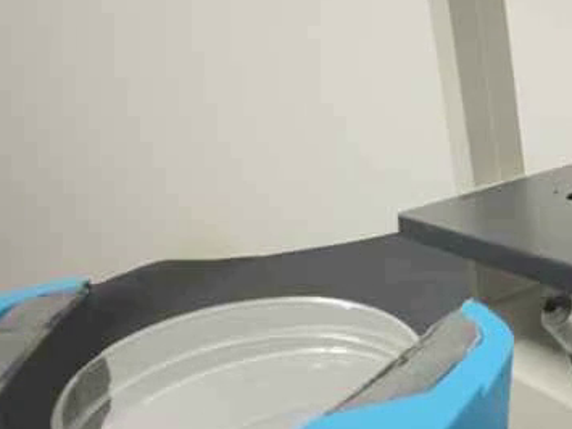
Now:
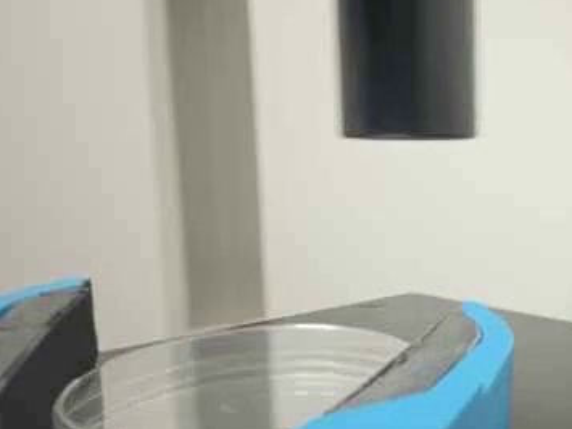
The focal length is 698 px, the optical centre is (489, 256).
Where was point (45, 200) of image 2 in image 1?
[301, 202]
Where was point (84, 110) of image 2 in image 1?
[326, 126]
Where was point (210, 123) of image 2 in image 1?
[482, 122]
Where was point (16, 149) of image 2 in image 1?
[279, 162]
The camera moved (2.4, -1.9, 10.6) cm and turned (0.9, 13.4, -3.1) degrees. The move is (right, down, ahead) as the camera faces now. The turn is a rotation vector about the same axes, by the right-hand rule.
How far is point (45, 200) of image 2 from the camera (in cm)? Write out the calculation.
In image 1: (301, 202)
Lens distortion: too large to triangulate
Estimated depth ≈ 88.8 cm
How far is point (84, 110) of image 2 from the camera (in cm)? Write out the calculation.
In image 1: (326, 126)
Lens distortion: too large to triangulate
Estimated depth ≈ 86.2 cm
